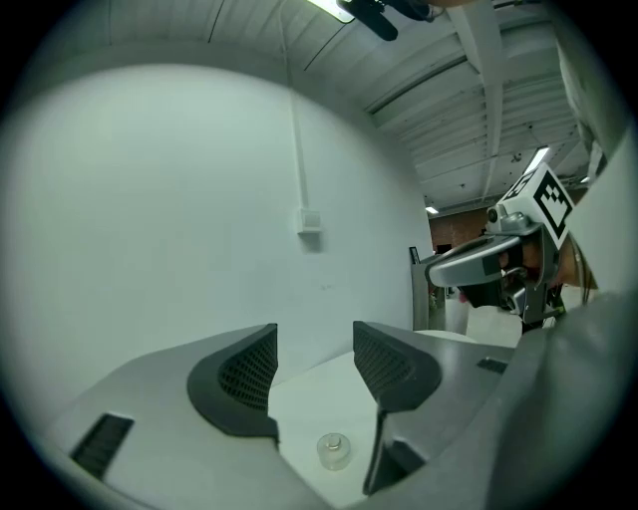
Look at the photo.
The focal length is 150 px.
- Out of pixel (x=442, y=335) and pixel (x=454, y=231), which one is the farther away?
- Pixel (x=454, y=231)
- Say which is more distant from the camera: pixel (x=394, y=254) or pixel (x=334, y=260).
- Pixel (x=394, y=254)
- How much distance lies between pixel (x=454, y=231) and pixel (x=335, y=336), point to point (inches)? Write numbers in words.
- Two hundred fifty-eight inches
